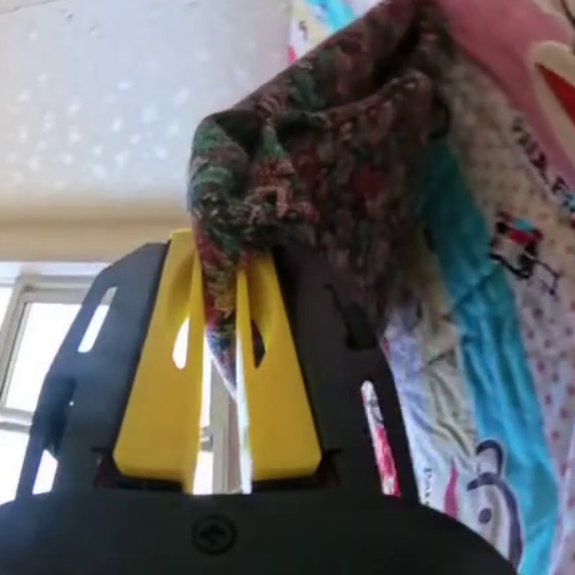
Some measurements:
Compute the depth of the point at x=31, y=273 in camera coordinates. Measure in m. About 1.84 m.
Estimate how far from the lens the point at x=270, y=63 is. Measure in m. About 1.24 m.
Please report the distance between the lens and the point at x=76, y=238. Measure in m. About 1.85 m.
